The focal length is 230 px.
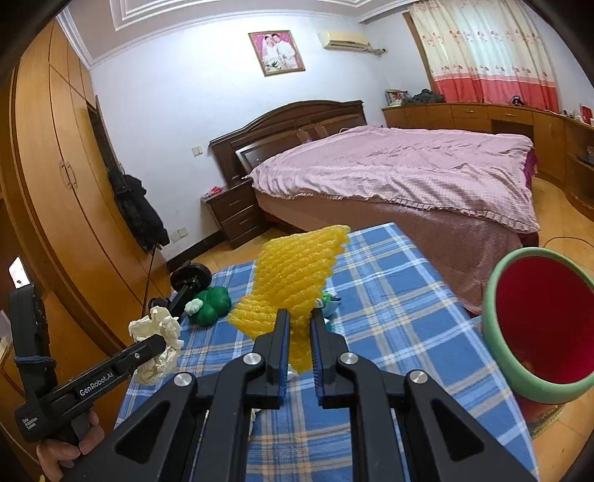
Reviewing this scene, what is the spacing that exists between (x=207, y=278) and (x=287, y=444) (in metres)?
0.38

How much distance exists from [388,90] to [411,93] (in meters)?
0.38

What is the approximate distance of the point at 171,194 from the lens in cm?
186.7

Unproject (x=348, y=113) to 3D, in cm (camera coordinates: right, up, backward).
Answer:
(66.0, 187.7, -247.2)

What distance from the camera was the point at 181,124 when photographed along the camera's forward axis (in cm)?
168.1

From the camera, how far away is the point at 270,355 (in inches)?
3.29

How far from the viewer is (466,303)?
2.023 ft

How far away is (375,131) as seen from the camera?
221.3cm

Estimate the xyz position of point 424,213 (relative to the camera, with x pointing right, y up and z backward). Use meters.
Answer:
(0.429, 0.153, -0.680)

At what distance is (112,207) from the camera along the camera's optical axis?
42.20 inches

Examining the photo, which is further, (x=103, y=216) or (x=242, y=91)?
(x=242, y=91)

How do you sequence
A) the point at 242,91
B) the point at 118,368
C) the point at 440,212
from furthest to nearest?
the point at 242,91 > the point at 440,212 > the point at 118,368

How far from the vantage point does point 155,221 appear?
145.2cm

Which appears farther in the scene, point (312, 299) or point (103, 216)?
point (103, 216)

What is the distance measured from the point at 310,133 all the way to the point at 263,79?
2.745ft

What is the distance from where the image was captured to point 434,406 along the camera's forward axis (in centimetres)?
5.2

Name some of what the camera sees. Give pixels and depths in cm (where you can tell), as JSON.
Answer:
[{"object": "wooden wardrobe", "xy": [56, 178]}, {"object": "pink bed", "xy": [401, 171], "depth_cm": 88.6}, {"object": "yellow foam fruit net", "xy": [293, 271]}]

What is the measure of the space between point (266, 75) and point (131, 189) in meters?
1.83
